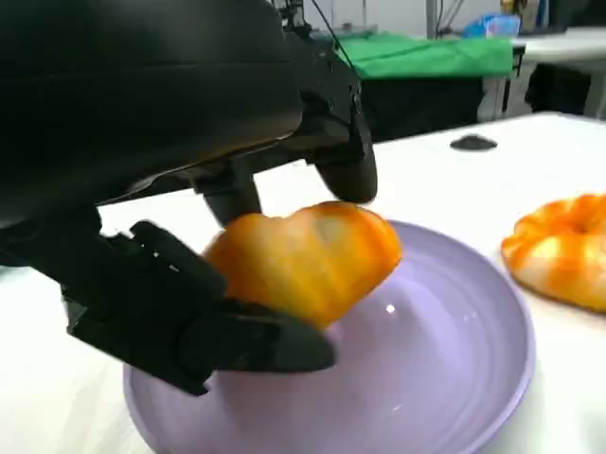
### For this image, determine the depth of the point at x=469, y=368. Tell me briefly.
Measured from the camera, the point at x=469, y=368 is 7.1 in away.

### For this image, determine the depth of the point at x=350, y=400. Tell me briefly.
Measured from the camera, the point at x=350, y=400 is 6.9 in away.

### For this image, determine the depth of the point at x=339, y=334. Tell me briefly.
Measured from the camera, the point at x=339, y=334 is 8.5 in away.

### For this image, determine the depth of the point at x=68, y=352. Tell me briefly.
Measured from the camera, the point at x=68, y=352 is 8.9 in away.

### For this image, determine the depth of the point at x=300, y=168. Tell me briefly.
Measured from the camera, the point at x=300, y=168 is 19.4 in away.

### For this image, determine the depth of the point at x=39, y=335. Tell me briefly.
Measured from the camera, the point at x=39, y=335 is 9.6 in away.

